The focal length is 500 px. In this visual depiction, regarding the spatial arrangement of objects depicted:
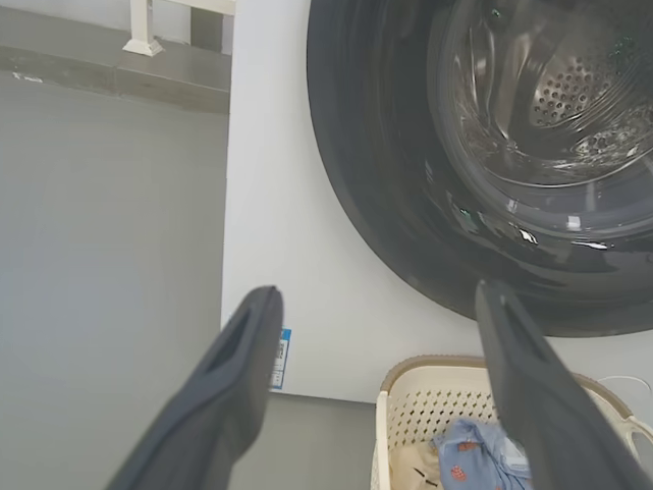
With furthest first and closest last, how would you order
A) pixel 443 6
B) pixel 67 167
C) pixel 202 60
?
pixel 202 60 > pixel 67 167 > pixel 443 6

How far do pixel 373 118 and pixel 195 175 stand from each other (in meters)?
0.66

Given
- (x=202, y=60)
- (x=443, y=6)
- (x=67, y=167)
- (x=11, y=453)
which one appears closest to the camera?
(x=443, y=6)

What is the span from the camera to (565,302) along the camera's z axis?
0.45 metres

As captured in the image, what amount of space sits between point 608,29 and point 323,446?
50.9cm

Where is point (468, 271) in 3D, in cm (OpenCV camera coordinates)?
(12.5, 2.4, 43.8)

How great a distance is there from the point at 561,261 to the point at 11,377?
1.939 feet

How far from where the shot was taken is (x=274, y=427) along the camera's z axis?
0.60m

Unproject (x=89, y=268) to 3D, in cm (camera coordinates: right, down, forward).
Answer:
(-32.3, 3.1, 74.5)

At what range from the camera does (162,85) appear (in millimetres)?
1095

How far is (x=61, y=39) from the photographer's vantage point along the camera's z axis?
1.15m

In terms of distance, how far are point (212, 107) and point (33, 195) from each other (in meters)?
0.40

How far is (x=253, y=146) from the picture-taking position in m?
0.41

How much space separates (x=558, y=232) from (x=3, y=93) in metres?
1.14

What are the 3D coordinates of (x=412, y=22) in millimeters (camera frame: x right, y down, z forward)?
(59, -154, 337)

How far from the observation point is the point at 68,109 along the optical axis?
3.598 ft

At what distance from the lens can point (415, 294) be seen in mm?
500

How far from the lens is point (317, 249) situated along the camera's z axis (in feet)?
1.55

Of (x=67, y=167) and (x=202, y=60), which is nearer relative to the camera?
(x=67, y=167)

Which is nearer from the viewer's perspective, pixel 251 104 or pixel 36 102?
pixel 251 104

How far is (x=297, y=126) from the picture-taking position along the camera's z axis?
40.0 centimetres

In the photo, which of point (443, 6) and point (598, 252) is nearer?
point (443, 6)

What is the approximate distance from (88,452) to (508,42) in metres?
0.56
